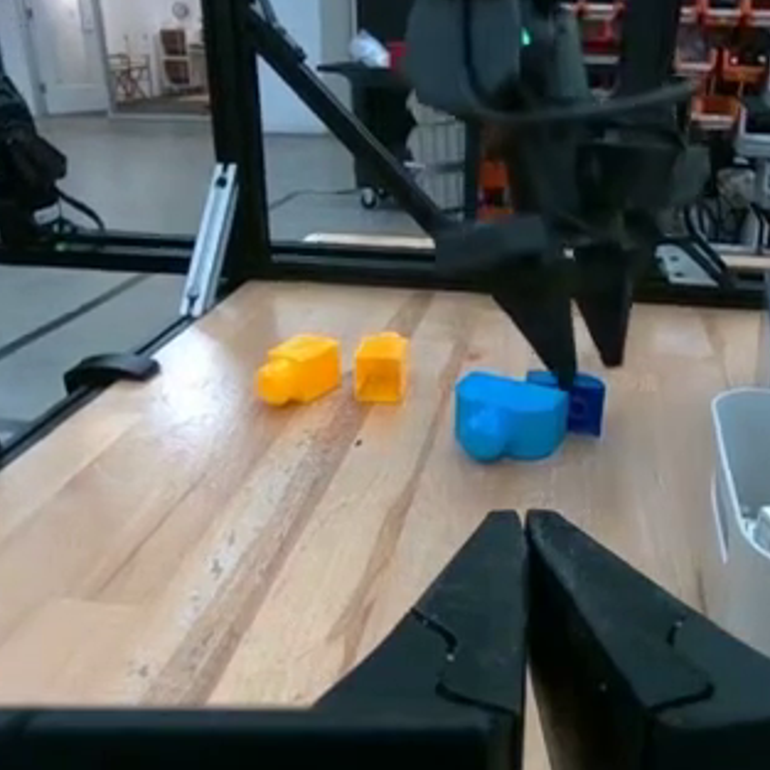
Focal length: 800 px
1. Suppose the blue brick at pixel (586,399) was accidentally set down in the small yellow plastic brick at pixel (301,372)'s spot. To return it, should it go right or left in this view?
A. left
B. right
B. right
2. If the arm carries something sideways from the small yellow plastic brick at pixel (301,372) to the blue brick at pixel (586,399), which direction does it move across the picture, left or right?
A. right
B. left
A. right
